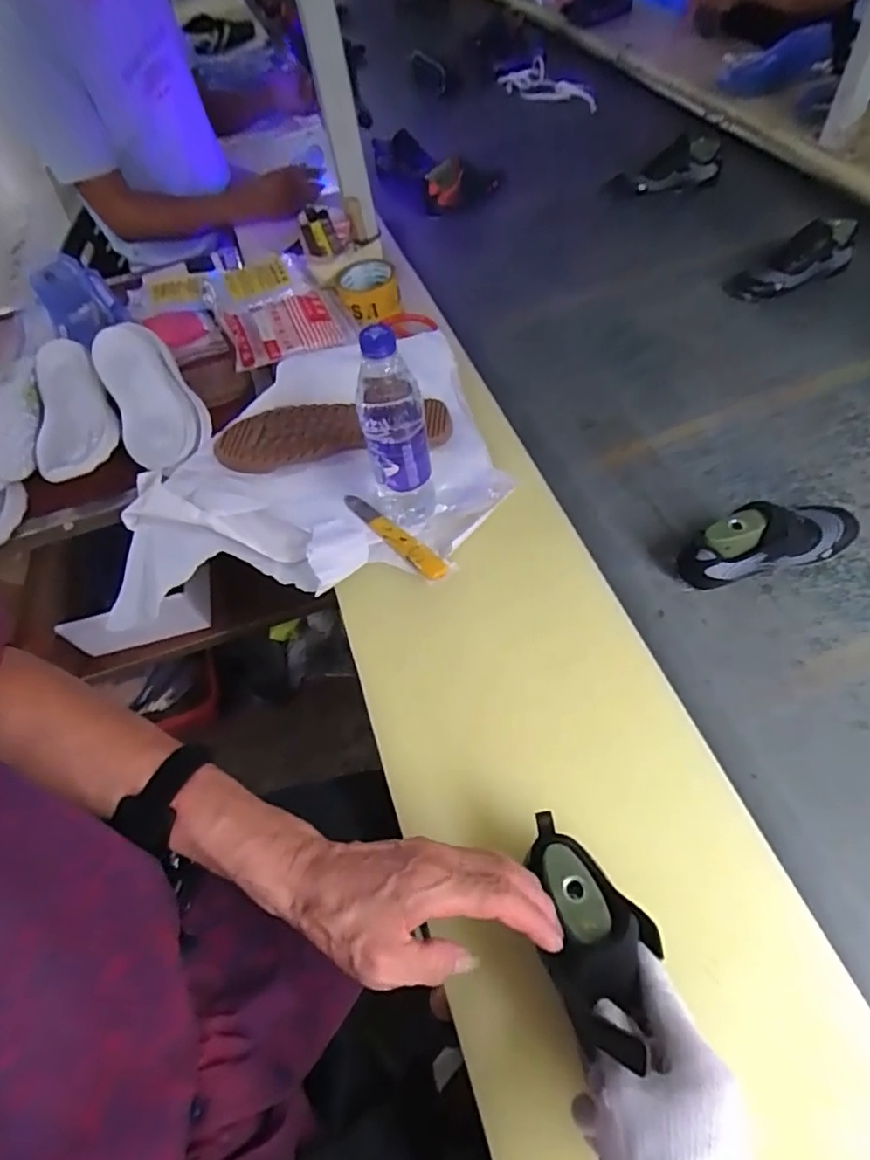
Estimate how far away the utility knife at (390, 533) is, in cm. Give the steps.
Opposite edges: (344, 500), (445, 576)
True span across the line of sight ≈ 13.7 cm
Apparent span = √((445 − 344)² + (576 − 500)²) = 126 px
Focal length ≈ 590 px
Depth = focal length × true span ÷ apparent span = 590 × 13.7 ÷ 126 = 64.2 cm
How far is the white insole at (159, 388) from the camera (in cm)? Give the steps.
Opposite edges: (102, 330), (186, 460)
True span across the line of sight ≈ 19.4 cm
Apparent span = √((186 − 102)² + (460 − 330)²) = 155 px
Depth = focal length × true span ÷ apparent span = 590 × 19.4 ÷ 155 = 73.8 cm
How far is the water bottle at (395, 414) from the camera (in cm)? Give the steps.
Opposite edges: (374, 324), (414, 529)
True span across the line of sight ≈ 20.1 cm
Apparent span = √((414 − 374)² + (529 − 324)²) = 209 px
Depth = focal length × true span ÷ apparent span = 590 × 20.1 ÷ 209 = 56.7 cm
